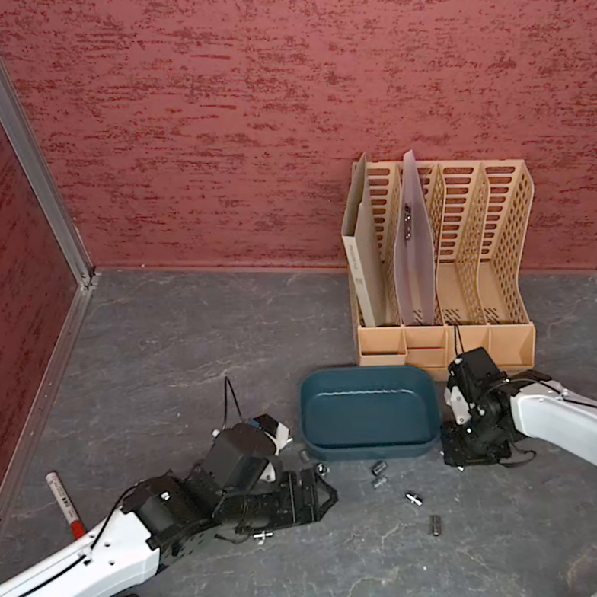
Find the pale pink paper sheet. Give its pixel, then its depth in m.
(414, 285), 1.201 m
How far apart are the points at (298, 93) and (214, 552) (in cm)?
76.3
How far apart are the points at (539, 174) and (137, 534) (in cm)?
94.4
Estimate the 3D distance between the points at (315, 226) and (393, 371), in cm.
37.5
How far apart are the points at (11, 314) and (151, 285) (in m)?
0.290
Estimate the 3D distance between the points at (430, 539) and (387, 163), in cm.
66.7
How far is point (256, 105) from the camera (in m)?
0.960
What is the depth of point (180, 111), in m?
0.972
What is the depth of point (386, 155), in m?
1.039
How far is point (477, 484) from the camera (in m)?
0.926
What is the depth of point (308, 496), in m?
0.688
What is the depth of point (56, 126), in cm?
100.0
